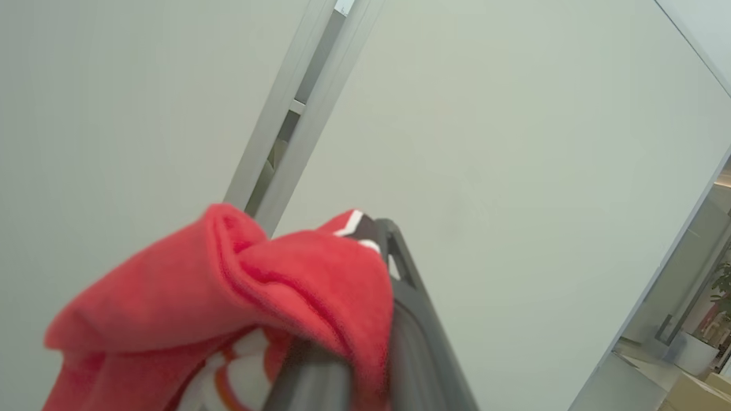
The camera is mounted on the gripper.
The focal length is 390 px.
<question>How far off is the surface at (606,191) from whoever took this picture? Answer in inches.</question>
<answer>32.4 in</answer>
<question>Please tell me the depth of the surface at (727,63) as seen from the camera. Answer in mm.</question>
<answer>785 mm</answer>
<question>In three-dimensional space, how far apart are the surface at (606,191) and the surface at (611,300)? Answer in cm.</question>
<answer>30.5 cm</answer>
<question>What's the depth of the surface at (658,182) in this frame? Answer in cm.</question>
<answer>88.0 cm</answer>
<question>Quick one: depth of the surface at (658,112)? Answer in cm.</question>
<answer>80.7 cm</answer>
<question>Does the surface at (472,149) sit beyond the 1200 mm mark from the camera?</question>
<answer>No</answer>
